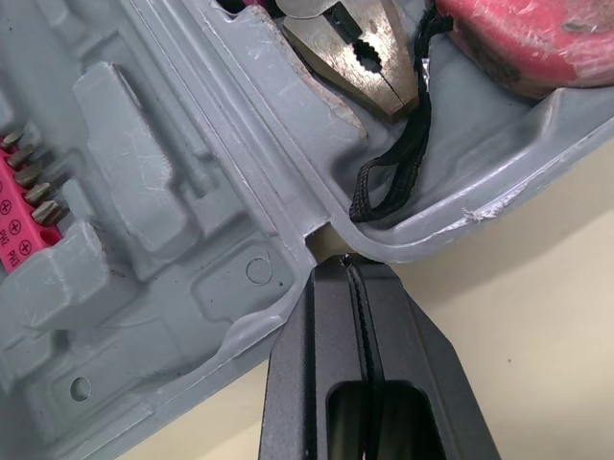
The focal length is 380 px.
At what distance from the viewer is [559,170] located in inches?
3.19

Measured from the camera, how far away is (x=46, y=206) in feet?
0.385

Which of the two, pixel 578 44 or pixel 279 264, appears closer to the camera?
pixel 578 44

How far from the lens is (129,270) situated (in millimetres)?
112

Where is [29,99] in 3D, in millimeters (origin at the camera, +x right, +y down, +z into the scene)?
(-98, -45, 130)

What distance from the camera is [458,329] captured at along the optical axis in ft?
0.326

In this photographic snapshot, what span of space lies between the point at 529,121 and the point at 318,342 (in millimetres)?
72

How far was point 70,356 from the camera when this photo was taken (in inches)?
4.57

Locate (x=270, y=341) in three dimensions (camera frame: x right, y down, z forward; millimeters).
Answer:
(-10, 27, 91)

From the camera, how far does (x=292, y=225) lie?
0.303ft

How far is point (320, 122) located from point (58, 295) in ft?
0.298

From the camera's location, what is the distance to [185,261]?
11.0 centimetres

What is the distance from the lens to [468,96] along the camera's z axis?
0.097 m

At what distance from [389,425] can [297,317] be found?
0.080 feet

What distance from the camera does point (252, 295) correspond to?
0.358ft

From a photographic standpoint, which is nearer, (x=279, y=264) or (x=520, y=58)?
(x=520, y=58)

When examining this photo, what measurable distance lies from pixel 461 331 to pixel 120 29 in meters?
0.137

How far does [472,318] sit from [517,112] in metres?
0.053

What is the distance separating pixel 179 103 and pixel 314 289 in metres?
0.069

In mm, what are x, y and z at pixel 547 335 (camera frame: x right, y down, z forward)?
(59, 27, 94)

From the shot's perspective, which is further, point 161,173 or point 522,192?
point 161,173
